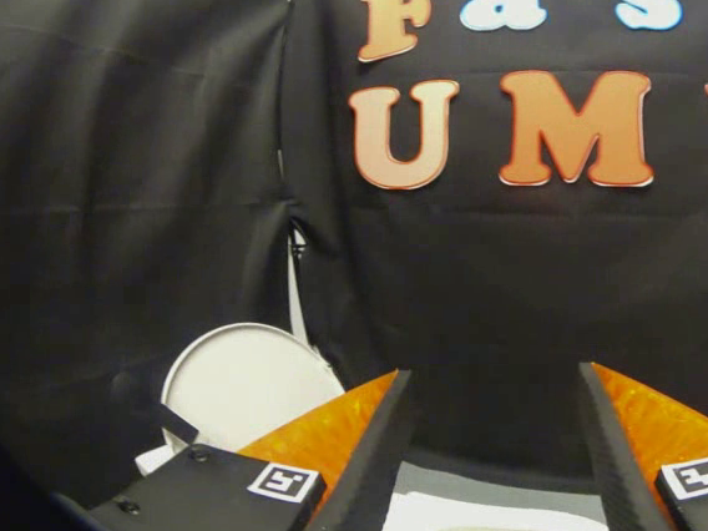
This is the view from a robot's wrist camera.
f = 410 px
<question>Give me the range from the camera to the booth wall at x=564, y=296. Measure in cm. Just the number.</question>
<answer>94.4</answer>
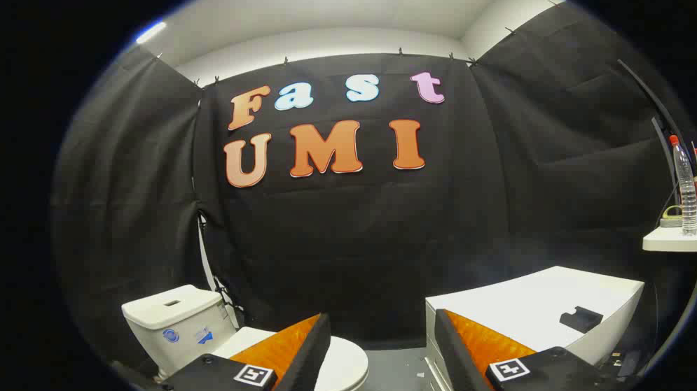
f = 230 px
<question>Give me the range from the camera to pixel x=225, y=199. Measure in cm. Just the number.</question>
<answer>134.5</answer>
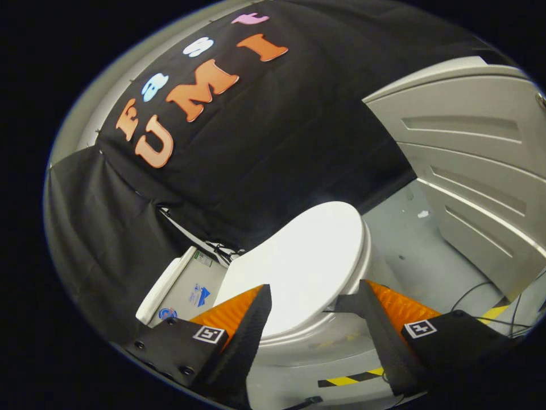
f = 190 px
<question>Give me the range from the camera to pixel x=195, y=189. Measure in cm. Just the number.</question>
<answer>70.9</answer>
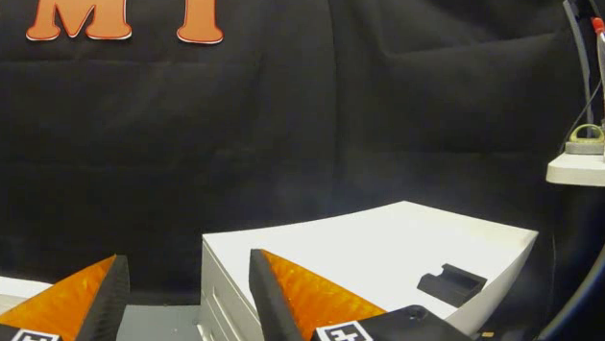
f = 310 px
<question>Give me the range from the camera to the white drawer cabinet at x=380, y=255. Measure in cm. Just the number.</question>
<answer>51.0</answer>
